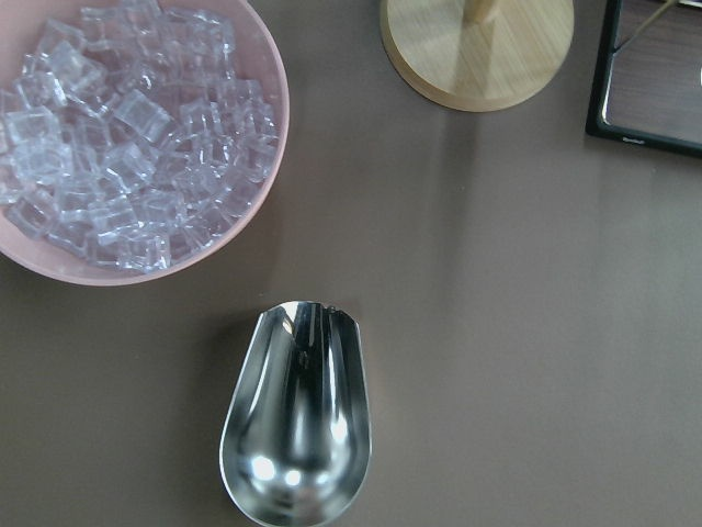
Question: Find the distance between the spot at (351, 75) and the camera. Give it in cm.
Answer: 39.7

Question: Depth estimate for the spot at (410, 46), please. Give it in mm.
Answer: 390

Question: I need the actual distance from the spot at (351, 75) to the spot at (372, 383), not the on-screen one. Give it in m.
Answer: 0.237

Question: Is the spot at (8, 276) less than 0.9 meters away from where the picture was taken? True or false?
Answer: true

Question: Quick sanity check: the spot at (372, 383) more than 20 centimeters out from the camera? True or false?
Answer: true

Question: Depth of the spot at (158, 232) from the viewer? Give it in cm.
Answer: 31.6

